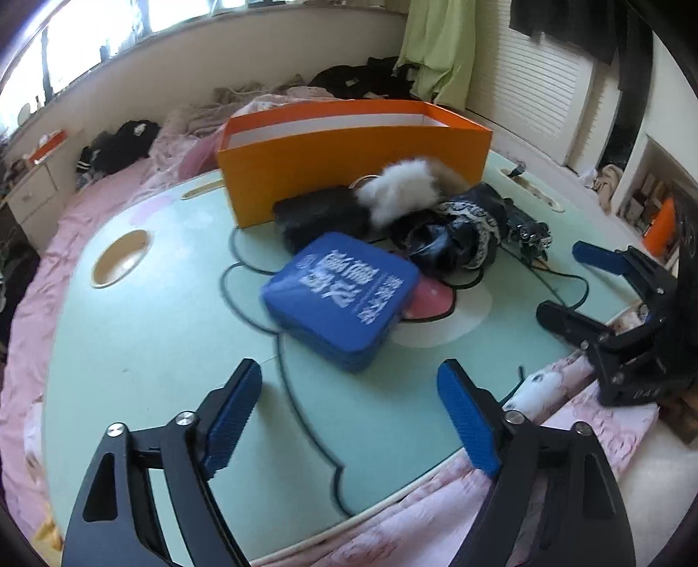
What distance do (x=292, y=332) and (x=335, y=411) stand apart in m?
0.043

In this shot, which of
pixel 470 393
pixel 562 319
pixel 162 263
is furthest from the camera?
pixel 162 263

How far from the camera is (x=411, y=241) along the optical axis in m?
0.160

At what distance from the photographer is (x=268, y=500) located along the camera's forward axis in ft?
0.260

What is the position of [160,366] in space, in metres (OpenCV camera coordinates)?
(-0.099, 0.041, 0.117)

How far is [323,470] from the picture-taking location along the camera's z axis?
9.0cm

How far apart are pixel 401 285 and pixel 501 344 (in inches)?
2.74

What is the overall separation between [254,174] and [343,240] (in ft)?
0.284

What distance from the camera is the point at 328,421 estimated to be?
0.105 meters

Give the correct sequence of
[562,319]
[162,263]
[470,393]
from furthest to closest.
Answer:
[162,263] → [562,319] → [470,393]

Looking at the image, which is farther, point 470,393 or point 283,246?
point 283,246

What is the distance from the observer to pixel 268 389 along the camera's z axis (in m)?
0.114

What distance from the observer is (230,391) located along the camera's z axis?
0.082 m

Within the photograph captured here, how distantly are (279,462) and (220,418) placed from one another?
0.042 m

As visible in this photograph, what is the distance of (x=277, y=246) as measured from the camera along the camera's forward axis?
184 mm

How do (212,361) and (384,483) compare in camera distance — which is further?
(212,361)

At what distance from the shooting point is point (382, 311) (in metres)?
0.117

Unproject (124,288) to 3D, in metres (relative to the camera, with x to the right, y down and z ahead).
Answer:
(-0.165, -0.003, 0.153)

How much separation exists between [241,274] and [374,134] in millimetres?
141

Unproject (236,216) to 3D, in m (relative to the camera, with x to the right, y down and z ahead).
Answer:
(-0.082, -0.058, 0.189)

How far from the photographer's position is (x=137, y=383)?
4.24 inches

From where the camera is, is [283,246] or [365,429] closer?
[365,429]

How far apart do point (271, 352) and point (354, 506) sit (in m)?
0.083
